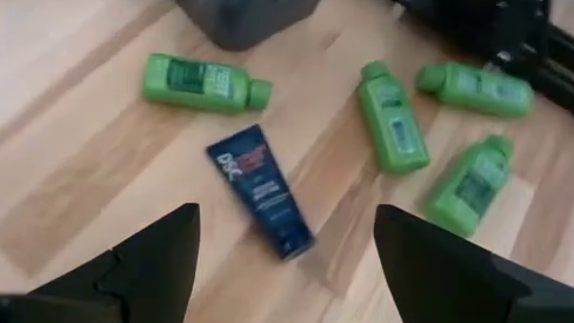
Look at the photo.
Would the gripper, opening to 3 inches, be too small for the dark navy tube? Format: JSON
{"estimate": false}

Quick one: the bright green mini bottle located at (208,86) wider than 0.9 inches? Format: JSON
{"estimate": true}

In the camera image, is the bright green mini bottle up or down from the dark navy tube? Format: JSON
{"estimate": "up"}

